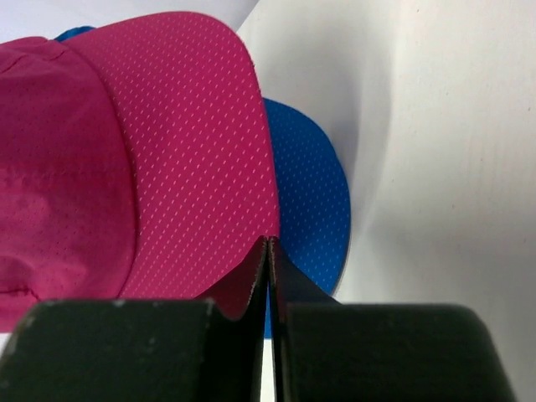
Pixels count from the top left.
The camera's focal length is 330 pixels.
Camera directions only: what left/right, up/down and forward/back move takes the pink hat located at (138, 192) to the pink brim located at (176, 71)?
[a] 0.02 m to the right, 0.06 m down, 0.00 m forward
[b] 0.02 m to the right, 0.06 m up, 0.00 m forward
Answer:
[b] 0.02 m to the right, 0.06 m up, 0.00 m forward
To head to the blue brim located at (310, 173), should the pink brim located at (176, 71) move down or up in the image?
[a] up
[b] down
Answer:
[b] down
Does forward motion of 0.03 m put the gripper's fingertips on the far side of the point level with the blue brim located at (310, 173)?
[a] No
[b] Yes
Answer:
[a] No
